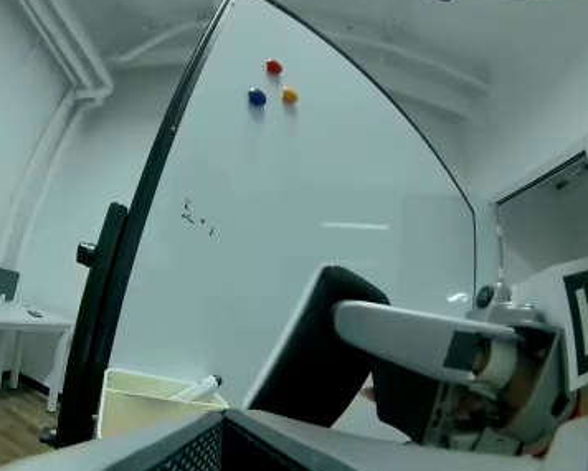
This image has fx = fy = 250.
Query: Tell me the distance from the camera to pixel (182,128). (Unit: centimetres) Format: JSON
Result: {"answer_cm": 28.8}
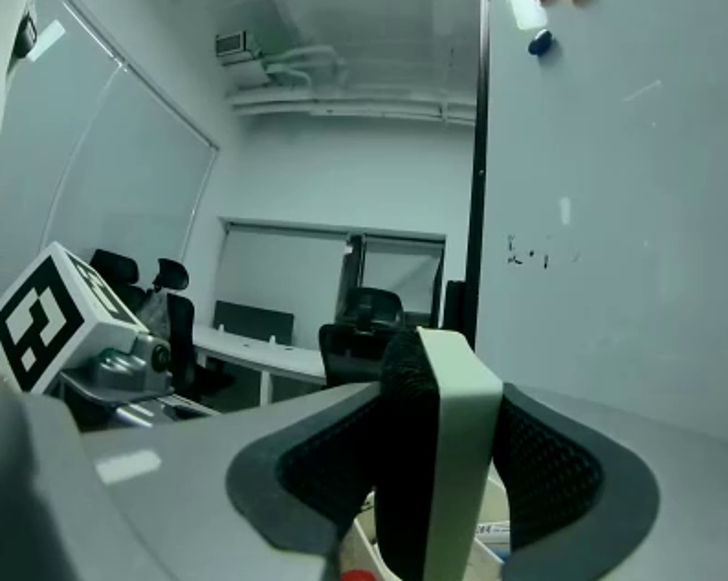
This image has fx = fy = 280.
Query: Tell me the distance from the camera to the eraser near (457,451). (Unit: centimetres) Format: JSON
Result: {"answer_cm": 8.7}
